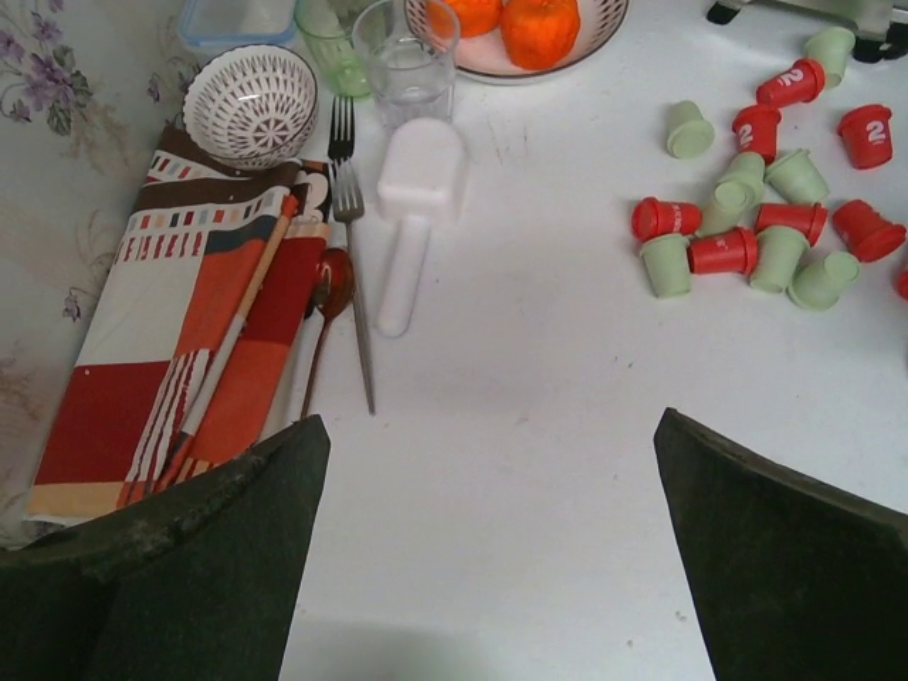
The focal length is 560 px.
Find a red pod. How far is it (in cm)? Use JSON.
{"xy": [866, 134], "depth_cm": 43.9}
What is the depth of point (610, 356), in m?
0.41
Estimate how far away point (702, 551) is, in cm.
11.0
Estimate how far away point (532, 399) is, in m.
0.41
